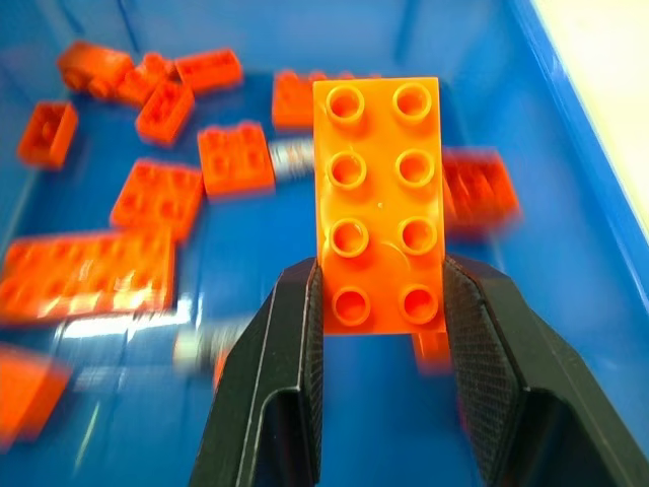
Q1. Out of the blue bin and the orange brick at (377, 142), which one is the farther away?
A1. blue bin

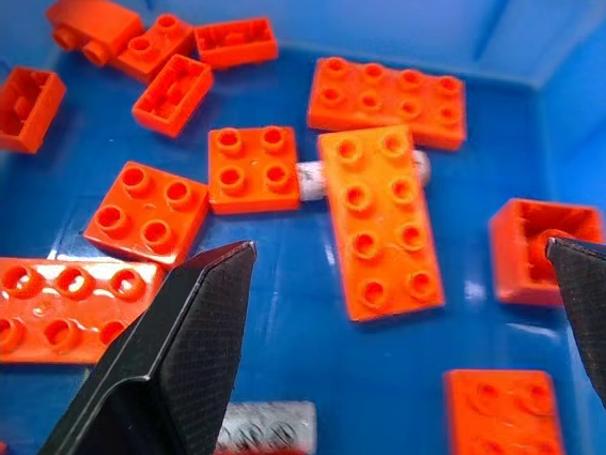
Q2. Out of the small silver-grey cylindrical battery at (258, 427) and the blue bin, which one is the farther away?
A2. blue bin

